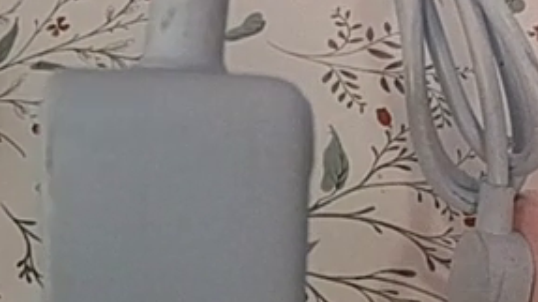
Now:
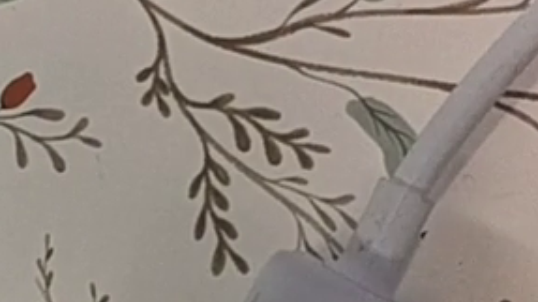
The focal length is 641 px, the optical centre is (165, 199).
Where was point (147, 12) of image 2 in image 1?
[22, 233]
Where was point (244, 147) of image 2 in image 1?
hidden
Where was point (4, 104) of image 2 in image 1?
out of view
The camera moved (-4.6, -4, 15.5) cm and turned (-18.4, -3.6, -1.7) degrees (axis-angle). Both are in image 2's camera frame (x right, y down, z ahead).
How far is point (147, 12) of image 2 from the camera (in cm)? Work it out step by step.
Match in image 1: (22, 233)
Lens distortion: too large to triangulate
Estimated depth ≈ 14.9 cm
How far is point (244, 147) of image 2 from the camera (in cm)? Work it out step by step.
Match in image 1: hidden, so can't triangulate
Estimated depth ≈ 13.6 cm
